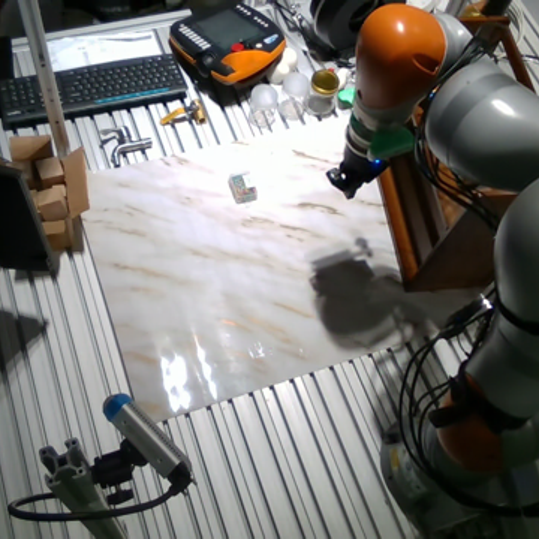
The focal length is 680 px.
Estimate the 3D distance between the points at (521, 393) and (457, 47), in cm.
50.2
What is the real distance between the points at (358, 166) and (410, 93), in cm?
22.5
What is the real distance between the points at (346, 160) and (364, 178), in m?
0.072
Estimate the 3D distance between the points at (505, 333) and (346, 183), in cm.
50.5
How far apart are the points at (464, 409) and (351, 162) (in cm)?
48.2
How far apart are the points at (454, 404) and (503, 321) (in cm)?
16.1
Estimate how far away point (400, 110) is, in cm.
104.4
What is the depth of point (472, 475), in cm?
98.8
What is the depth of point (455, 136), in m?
0.854
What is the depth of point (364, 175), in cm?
127.2
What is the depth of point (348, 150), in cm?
120.6
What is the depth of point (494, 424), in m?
0.925
